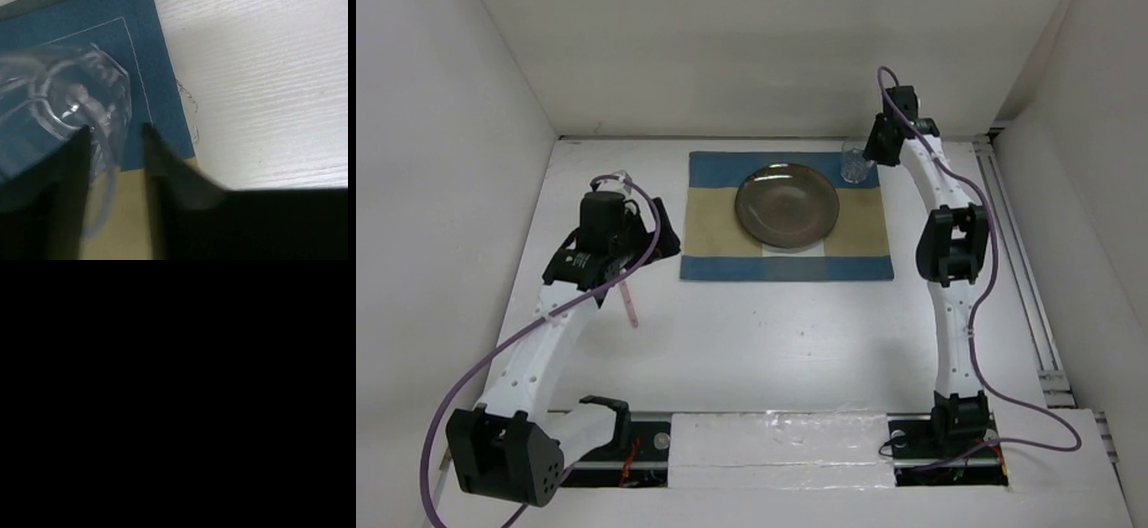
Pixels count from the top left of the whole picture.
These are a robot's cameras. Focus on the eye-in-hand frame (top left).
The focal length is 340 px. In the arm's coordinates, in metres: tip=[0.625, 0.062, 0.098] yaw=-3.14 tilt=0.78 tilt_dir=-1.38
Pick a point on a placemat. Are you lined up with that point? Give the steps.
Placemat: pixel (68, 20)
Where the gripper would land if lowered vertically: (139, 107)
Gap right in the picture ≈ -0.042 m
Gap up in the picture ≈ 0.054 m
Picture right, in the arm's axes = (cos(yaw), sin(yaw)) = (cos(-3.14), sin(-3.14)) = (-1.000, -0.002)
Picture up, in the arm's axes = (-sin(yaw), cos(yaw)) = (0.002, -1.000)
Move = gap right · picture right + gap up · picture up = -0.042 · (-1.000, -0.002) + 0.054 · (0.002, -1.000) = (0.042, -0.054) m
New position = tip + move = (0.625, 0.062) + (0.042, -0.054) = (0.667, 0.008) m
Length of the move = √(0.042² + (-0.054)²) = 0.068 m
Lined up (within 0.02 m)? 0.068 ≥ 0.02, so no
